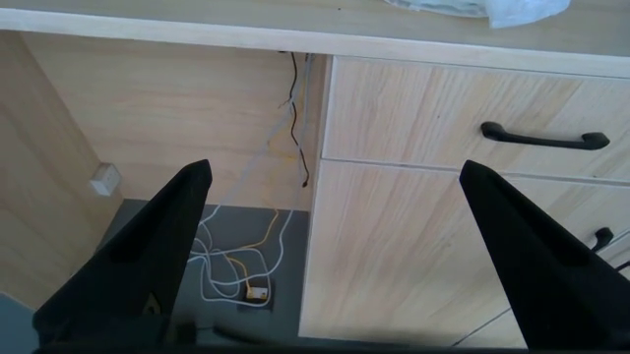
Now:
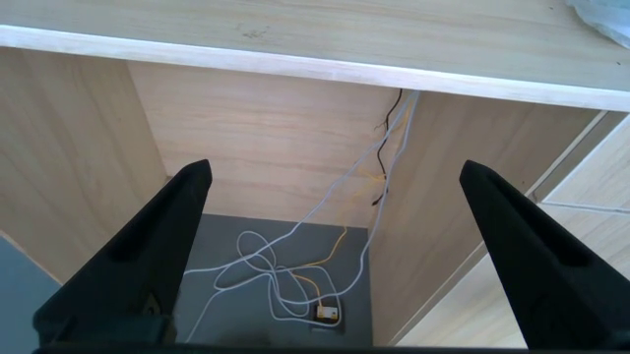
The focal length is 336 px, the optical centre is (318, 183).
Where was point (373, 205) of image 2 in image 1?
[304, 186]
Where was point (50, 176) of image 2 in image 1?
out of view
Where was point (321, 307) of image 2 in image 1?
[250, 287]
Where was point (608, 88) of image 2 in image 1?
[241, 26]
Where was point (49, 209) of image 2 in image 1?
out of view
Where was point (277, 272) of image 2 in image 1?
[211, 255]
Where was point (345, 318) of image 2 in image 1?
[274, 297]
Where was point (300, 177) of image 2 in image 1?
[227, 160]
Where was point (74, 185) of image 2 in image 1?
out of view
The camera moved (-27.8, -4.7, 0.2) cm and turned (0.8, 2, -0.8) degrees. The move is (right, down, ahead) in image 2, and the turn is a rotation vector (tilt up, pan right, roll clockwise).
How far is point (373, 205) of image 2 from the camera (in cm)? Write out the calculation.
Same point in image 1: (304, 186)
Lens distortion: small
Corrected for the turn = (304, 186) rotated by (-0.8, -2, 0.8) degrees = (292, 190)
Disparity in x = 292 − 373 = -81 px
Pixels from centre = 292 − 318 = -26 px
Depth = (focal length × move right − pixels from centre × move ahead) ÷ disparity = (336 × (-27.8) − (-26) × 0.2) ÷ (-81) = (-9340.8 − (-5.2)) ÷ (-81) = -9335.6 ÷ (-81) = 115.3 cm
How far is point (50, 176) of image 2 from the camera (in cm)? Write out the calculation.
Same point in image 1: out of view, so can't triangulate
Estimated depth ≈ 57.6 cm
